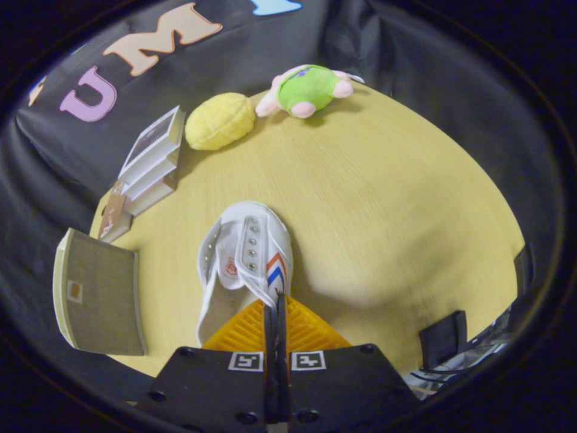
Q: Quick one: pixel [285, 266] or the table at pixel [398, 198], which is farther out from the camera? Answer n/a if you can't see it.
A: the table at pixel [398, 198]
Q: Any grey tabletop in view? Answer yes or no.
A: no
